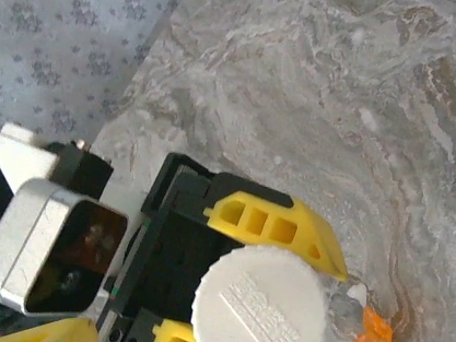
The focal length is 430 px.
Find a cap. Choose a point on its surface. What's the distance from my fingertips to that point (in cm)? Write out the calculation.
Where the fingertips would meet: pixel (284, 334), depth ≈ 9.3 cm
Cap: pixel (259, 306), depth ≈ 12.5 cm
Ahead = object depth − fingertip depth = 12.5 − 9.3 = 3.2 cm
Right of the fingertips ≈ -0.7 cm
Down from the fingertips ≈ 0.4 cm
Distance = √(ahead² + right² + down²) = √(3.2² + (-0.7)² + 0.4²) = 3.3 cm
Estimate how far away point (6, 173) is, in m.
0.158
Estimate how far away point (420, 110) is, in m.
0.426
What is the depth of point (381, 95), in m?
0.455
